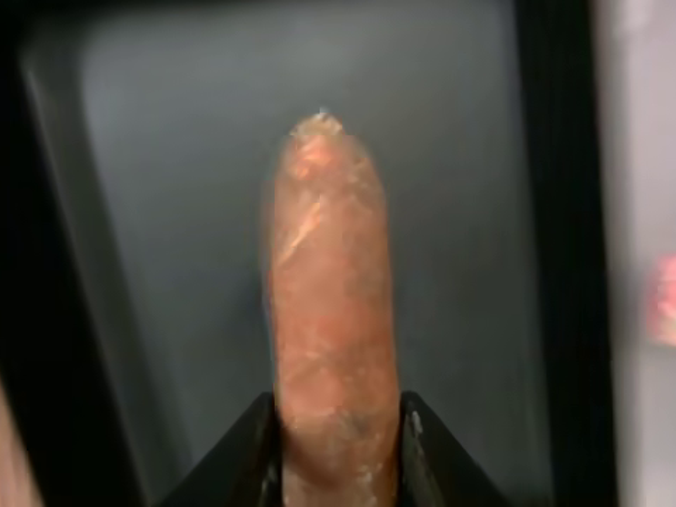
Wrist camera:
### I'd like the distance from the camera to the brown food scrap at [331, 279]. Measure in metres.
0.079

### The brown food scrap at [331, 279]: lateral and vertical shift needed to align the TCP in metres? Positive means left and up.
+0.001, +0.034

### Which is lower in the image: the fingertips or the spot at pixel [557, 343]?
the fingertips

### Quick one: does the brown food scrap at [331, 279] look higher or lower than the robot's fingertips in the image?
higher

